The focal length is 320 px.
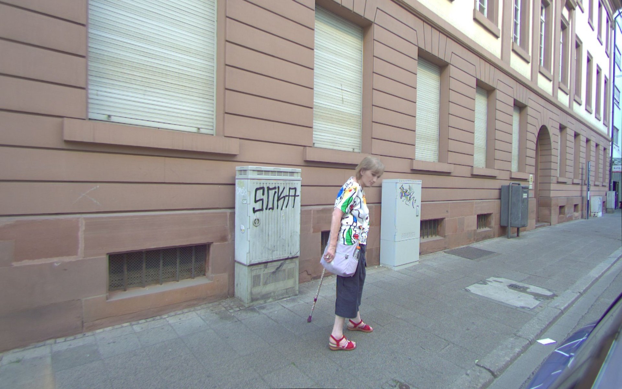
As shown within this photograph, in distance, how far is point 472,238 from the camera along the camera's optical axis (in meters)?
7.97

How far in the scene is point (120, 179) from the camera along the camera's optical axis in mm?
3098

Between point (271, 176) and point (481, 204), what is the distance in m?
6.69

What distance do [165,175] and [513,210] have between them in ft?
30.1

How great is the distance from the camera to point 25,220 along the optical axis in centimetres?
261

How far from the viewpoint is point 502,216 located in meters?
9.21

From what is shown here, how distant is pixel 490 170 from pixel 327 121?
5.74 metres

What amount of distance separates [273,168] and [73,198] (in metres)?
1.94

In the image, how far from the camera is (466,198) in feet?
25.6

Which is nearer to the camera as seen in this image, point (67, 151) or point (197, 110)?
point (67, 151)

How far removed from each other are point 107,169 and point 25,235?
79 cm

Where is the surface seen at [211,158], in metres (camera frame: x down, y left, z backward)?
(-0.36, 1.09, -3.67)

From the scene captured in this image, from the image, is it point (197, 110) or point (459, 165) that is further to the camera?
point (459, 165)

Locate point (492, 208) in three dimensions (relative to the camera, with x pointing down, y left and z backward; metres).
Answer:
(0.47, -5.02, -8.70)

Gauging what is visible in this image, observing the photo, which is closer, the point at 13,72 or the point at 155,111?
the point at 13,72

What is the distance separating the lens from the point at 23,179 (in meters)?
2.64

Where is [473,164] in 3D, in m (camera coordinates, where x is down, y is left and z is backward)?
(-0.63, -4.14, -7.98)

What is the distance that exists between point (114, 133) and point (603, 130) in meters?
25.1

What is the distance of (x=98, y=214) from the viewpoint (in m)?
2.96

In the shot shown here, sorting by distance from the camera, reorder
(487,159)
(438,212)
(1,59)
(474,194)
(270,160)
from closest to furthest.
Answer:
(1,59) → (270,160) → (438,212) → (474,194) → (487,159)

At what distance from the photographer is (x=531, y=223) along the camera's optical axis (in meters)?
10.9

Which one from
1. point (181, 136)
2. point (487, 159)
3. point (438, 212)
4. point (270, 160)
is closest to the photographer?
point (181, 136)

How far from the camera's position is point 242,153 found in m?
3.91
